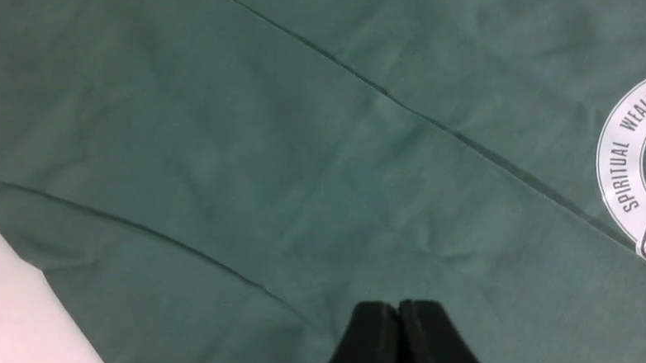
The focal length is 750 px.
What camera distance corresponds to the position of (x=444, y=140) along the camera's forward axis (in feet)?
1.043

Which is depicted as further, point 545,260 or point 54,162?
point 54,162

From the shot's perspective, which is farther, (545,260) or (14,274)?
(14,274)

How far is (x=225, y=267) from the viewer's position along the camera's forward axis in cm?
33.6

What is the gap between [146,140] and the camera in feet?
1.152

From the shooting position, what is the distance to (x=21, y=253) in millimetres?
361

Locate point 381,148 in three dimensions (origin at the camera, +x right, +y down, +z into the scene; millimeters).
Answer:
(25, -15, 324)

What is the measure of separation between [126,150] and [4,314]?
0.094 meters

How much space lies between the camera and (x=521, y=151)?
1.013ft

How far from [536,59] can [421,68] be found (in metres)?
0.049

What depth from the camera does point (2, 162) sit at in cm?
36.8

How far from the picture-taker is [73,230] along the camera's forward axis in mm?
356

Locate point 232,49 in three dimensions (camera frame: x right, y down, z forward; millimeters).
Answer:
(-41, -60, 345)

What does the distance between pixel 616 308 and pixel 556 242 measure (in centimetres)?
3.4

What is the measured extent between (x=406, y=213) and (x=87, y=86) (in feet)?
0.536

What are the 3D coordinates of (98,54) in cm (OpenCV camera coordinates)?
(-10.6, -6.0, 36.2)

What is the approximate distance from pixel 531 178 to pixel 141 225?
0.175m

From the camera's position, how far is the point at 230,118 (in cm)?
34.2

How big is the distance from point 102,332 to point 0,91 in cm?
12.7

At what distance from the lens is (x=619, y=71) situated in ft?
0.990

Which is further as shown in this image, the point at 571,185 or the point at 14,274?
the point at 14,274
